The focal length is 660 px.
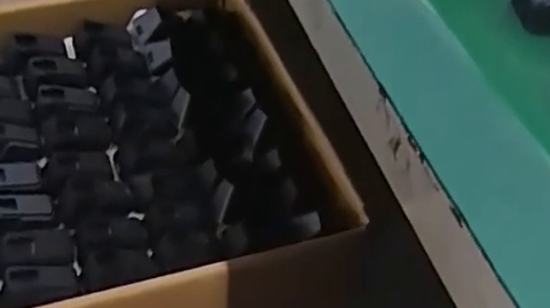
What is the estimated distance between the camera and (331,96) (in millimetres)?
803

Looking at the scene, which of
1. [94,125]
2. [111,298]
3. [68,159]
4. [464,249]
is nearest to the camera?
[464,249]

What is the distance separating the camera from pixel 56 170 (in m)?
0.708

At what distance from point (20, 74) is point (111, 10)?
133 millimetres

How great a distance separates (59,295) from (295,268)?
217 mm

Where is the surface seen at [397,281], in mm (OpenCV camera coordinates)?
(118, 123, 635)

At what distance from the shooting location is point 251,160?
76.0cm

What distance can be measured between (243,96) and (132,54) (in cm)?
15.2

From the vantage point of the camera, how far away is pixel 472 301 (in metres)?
0.290

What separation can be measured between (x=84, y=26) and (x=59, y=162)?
0.201 metres

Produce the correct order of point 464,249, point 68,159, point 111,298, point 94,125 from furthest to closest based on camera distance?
1. point 94,125
2. point 68,159
3. point 111,298
4. point 464,249

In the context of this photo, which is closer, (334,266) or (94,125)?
(334,266)

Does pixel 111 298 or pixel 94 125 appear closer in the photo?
pixel 111 298

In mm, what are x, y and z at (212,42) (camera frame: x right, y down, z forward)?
(-76, -136, 802)

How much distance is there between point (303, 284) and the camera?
25.15 inches

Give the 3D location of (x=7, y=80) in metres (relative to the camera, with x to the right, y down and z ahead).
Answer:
(-0.310, -0.086, 0.776)

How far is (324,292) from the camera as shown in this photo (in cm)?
64.0

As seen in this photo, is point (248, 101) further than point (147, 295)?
Yes

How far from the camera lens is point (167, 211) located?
2.337 ft

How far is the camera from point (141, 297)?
610 millimetres

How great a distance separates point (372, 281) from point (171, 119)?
12.30 inches

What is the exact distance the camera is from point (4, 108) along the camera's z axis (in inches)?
29.39

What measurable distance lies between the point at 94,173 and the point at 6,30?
232mm
